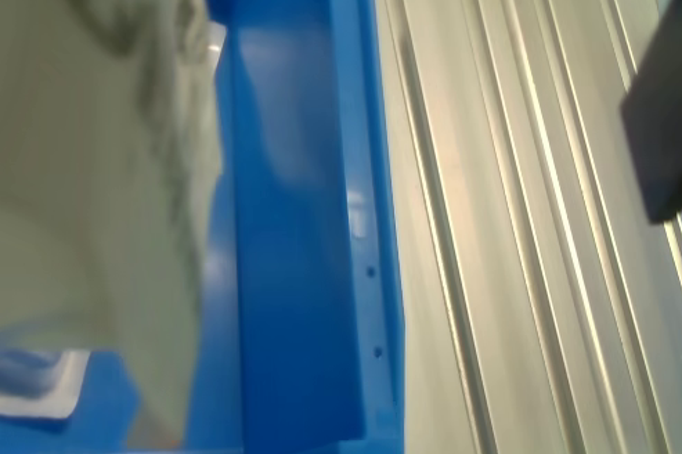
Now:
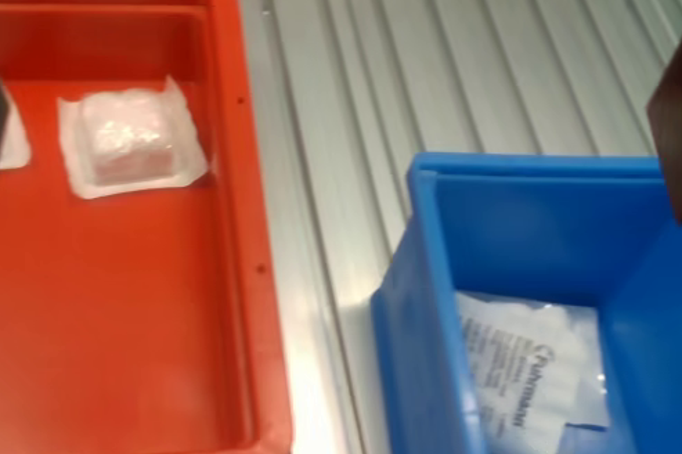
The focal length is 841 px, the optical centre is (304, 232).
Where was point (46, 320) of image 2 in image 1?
out of view
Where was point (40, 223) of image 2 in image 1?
out of view
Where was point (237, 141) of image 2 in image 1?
out of view
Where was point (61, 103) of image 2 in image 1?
out of view
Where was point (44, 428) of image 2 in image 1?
out of view
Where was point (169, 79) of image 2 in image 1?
out of view
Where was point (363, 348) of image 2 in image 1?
out of view
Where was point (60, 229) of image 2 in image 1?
out of view
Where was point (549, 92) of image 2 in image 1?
out of view
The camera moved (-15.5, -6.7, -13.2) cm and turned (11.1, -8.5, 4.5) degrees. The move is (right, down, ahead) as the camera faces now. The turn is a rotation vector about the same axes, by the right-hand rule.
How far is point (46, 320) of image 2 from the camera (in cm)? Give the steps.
Same point in image 1: out of view, so can't triangulate
Estimated depth ~ 45.0 cm
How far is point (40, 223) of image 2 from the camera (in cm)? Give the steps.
Same point in image 1: out of view, so can't triangulate
Estimated depth ~ 47.8 cm
